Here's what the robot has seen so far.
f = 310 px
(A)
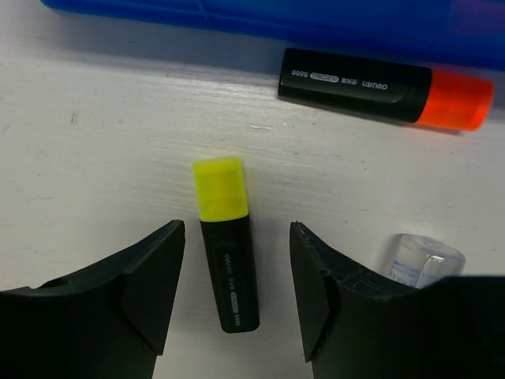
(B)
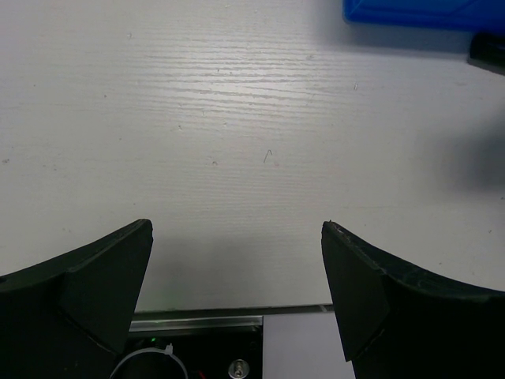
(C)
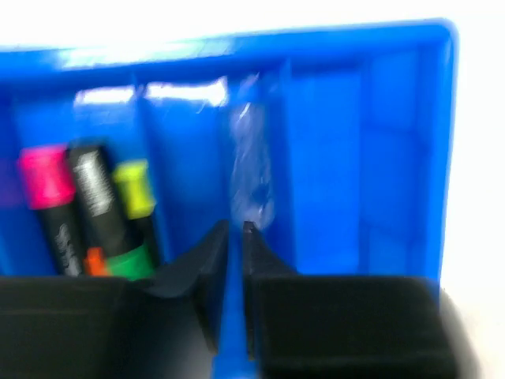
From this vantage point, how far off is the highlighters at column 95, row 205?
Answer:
7.6 inches.
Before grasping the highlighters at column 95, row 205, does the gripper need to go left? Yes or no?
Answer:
Yes.
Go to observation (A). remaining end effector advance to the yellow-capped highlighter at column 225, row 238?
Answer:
0.2 inches.
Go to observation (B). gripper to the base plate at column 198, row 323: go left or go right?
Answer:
Left.
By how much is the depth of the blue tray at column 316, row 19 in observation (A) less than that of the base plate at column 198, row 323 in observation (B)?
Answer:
6.2 inches.
